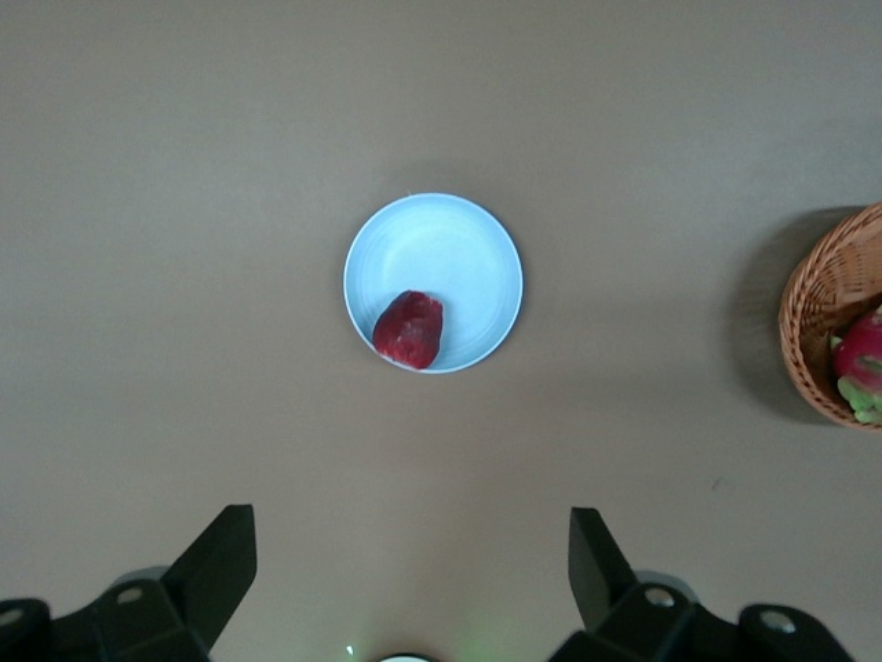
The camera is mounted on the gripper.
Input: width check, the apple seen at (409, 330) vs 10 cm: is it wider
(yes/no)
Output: no
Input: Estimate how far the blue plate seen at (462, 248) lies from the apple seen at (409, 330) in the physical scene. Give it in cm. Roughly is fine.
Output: They're about 12 cm apart.
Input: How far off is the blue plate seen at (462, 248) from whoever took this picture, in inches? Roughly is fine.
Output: It's about 24 in away.
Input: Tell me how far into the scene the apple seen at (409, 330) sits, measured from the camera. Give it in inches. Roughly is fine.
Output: 22 in, roughly.
